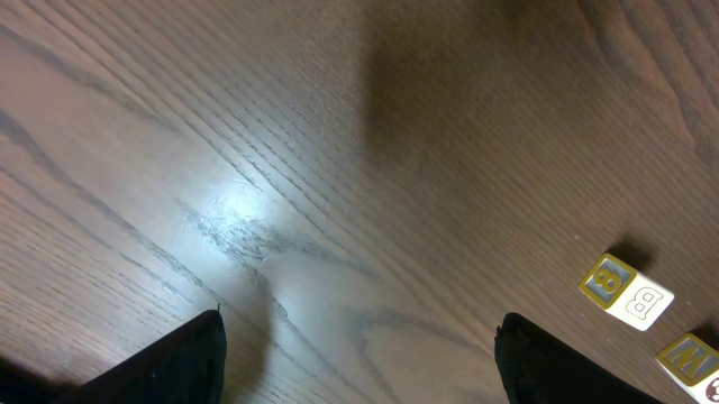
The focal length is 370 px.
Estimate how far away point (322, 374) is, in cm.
25.4
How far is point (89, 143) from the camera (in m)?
0.203
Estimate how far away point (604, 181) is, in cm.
22.2
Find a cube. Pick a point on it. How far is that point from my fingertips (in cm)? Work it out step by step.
Where the fingertips would meet: at (358, 331), depth ≈ 9.5 cm
Cube: at (633, 297), depth ≈ 20.9 cm
Forward = object depth − fingertip depth = 20.9 − 9.5 = 11.4 cm
Right of the fingertips ≈ 15.8 cm
Down from the fingertips ≈ 2.1 cm
Straight-line distance = √(forward² + right² + down²) = √(11.4² + 15.8² + 2.1²) = 19.6 cm
